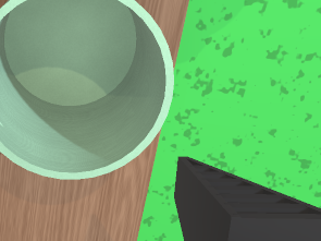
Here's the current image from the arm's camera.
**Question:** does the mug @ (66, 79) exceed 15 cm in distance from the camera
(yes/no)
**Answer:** Yes

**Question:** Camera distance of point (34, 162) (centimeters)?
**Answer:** 20.6 cm

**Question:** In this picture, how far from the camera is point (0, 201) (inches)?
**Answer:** 12.2 in

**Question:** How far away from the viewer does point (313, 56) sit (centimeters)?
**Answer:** 31.2 cm

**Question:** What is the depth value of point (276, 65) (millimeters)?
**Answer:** 310 mm

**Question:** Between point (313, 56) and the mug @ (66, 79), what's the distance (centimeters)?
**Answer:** 13.6 cm

